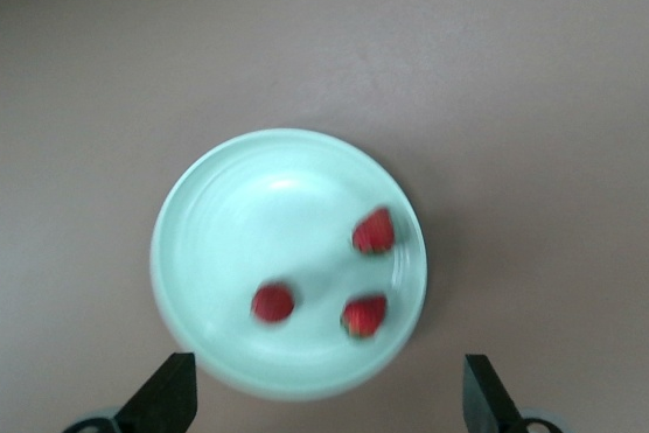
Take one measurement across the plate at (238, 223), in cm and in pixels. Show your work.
Real span ≈ 20.0 cm
Edges: (191, 166), (388, 363)
Apparent span = √((388 − 191)² + (363 − 166)²) = 279 px
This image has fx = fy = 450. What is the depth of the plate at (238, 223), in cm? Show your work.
Distance = focal length × real span ÷ apparent span = 450 × 20.0 ÷ 279 = 32.3 cm
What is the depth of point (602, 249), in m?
0.336
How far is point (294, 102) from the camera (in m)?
0.332
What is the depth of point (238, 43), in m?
0.328
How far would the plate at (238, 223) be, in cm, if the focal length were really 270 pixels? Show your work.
Distance = focal length × real span ÷ apparent span = 270 × 20.0 ÷ 279 = 19.4 cm
